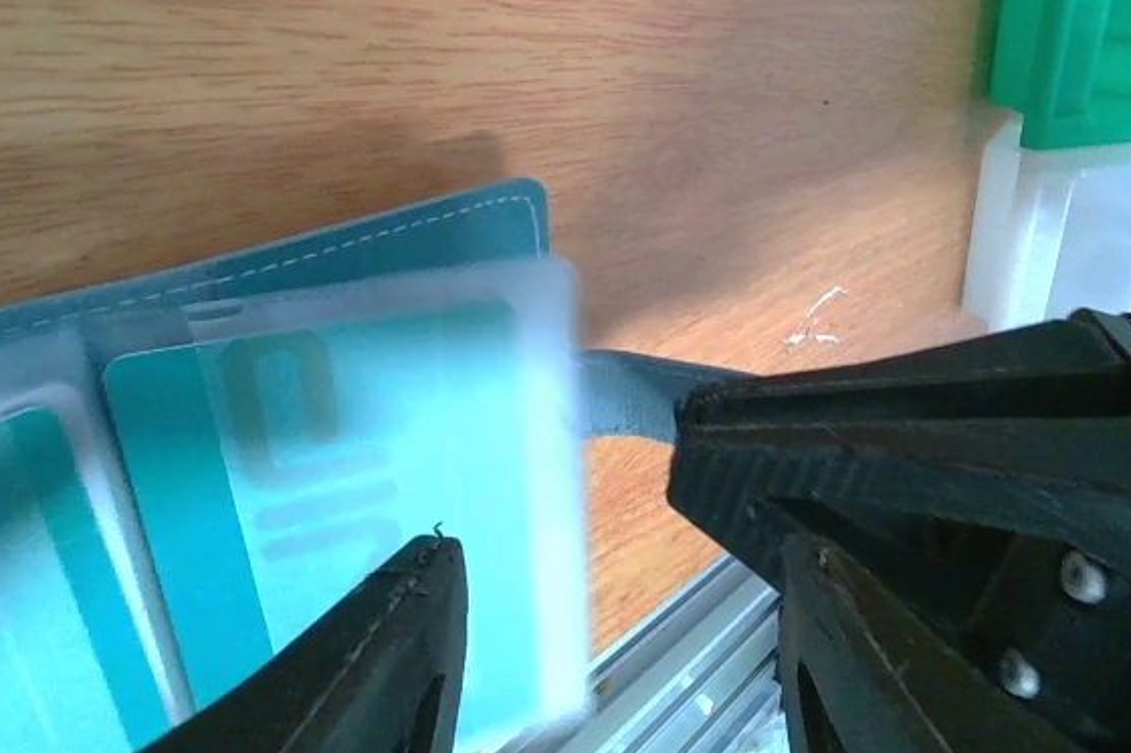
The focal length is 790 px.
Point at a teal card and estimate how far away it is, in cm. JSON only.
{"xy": [293, 453], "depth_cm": 11.3}
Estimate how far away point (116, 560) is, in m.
0.10
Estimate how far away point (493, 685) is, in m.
0.14
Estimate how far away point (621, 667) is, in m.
0.27
